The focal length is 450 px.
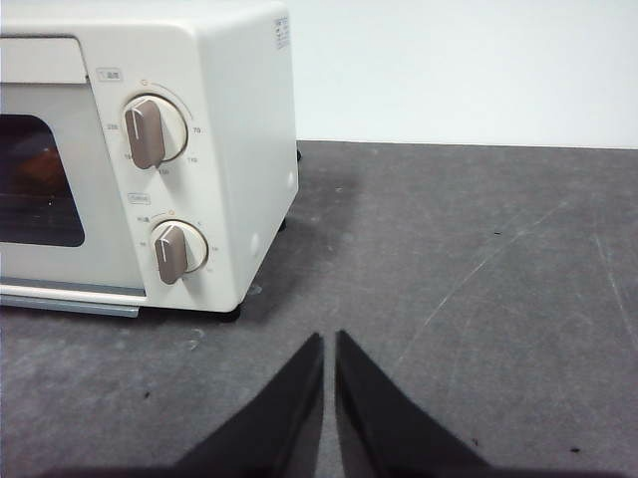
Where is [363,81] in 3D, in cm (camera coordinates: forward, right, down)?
(67.1, 5.4, -23.4)

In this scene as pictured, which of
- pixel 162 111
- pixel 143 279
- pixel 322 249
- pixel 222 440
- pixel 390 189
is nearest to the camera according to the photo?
pixel 222 440

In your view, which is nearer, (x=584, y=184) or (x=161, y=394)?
(x=161, y=394)

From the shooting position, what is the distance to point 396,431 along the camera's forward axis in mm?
73

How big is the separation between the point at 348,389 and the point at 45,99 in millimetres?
247

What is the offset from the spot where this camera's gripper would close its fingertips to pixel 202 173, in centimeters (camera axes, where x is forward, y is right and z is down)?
(13.1, -7.1, -6.6)

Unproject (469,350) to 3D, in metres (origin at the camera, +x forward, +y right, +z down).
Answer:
(0.308, 0.097, 0.077)

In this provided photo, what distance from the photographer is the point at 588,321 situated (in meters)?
0.332

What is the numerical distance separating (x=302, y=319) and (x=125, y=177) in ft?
0.518

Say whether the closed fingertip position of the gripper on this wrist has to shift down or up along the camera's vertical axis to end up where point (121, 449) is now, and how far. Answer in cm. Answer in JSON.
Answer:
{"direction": "down", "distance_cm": 8.6}

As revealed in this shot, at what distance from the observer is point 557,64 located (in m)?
0.620

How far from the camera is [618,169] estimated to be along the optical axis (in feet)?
1.944

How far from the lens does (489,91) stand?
651 millimetres

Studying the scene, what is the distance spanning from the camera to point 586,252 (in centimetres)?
41.5

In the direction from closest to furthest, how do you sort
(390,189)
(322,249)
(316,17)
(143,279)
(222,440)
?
1. (222,440)
2. (143,279)
3. (322,249)
4. (390,189)
5. (316,17)

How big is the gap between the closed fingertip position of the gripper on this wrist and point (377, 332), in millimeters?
209

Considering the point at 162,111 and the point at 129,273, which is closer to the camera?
the point at 162,111

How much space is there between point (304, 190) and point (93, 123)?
1.038 feet

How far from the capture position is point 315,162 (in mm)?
634

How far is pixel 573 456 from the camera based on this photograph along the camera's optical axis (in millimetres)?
237

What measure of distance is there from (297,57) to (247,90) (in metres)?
0.414

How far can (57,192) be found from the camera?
0.278m

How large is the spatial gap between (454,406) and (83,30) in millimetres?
286

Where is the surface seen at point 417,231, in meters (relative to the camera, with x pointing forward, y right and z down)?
(0.456, 0.092, -0.006)

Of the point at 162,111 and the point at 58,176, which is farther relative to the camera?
the point at 58,176

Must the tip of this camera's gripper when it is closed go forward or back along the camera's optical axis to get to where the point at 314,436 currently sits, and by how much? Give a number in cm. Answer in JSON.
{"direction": "back", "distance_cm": 2.3}

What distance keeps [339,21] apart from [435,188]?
28.5 centimetres
